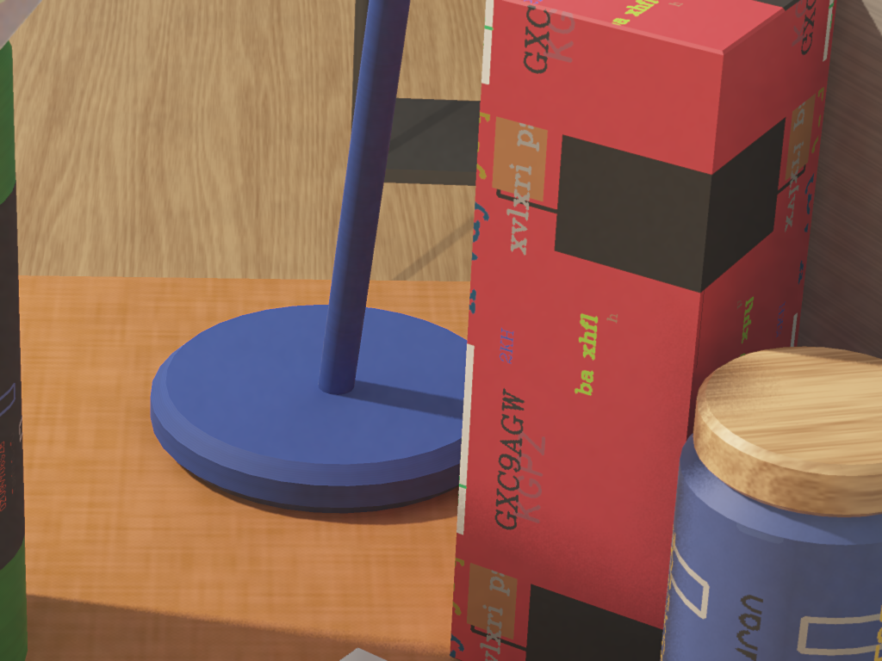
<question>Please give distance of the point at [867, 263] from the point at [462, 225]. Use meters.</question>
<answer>2.305 m</answer>
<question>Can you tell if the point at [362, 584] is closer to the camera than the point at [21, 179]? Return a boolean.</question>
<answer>true</answer>
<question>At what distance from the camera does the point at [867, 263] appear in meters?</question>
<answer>0.797 m</answer>
